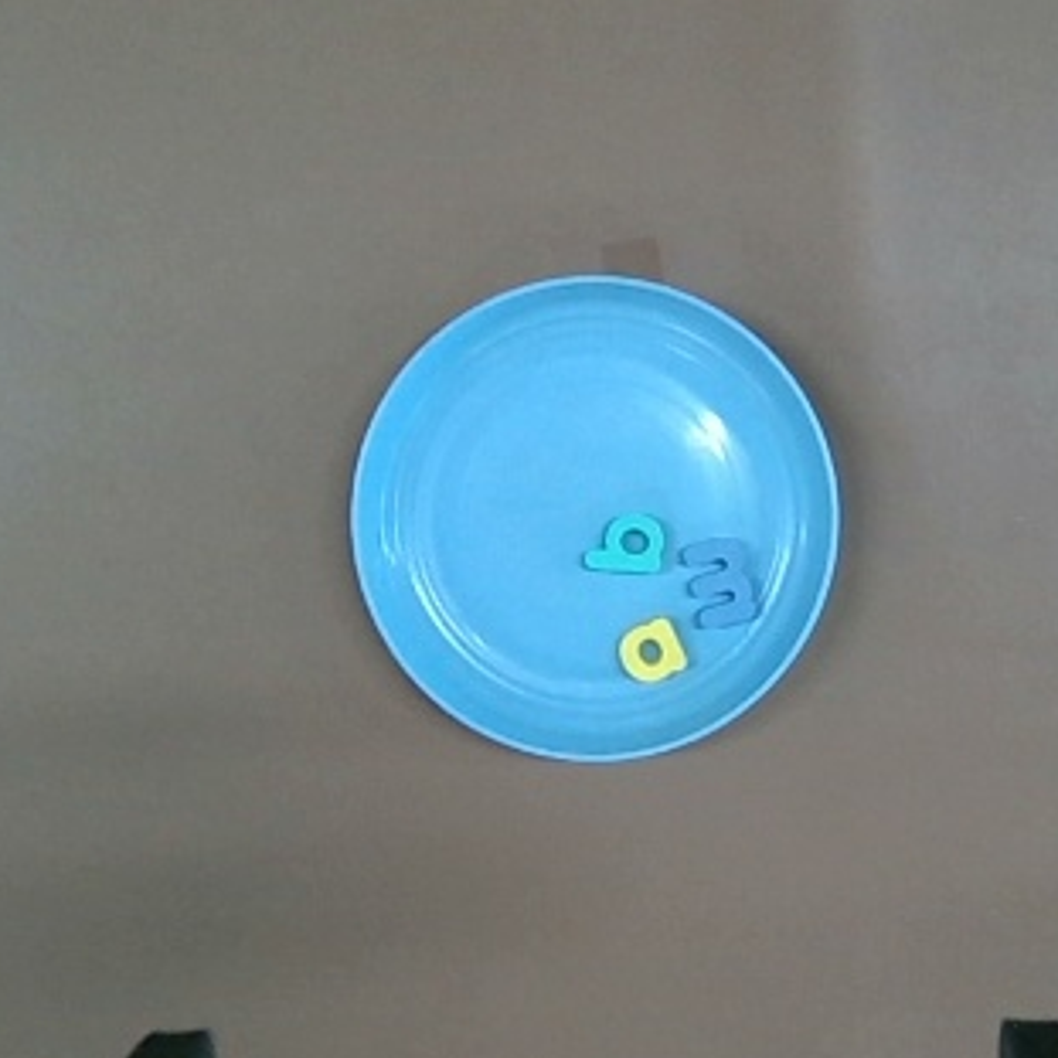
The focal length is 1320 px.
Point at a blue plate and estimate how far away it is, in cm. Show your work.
Location: (576, 420)
Opposite edges: (424, 347), (765, 689)
Apparent size = √((765 - 424)² + (689 - 347)²) = 483 px
Real size ≈ 19.7 cm
Depth = focal length · real size / apparent size = 1320 · 19.7 / 483 = 53.8 cm
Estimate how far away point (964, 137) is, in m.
0.555
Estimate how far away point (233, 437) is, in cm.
55.2
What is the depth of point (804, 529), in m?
0.551
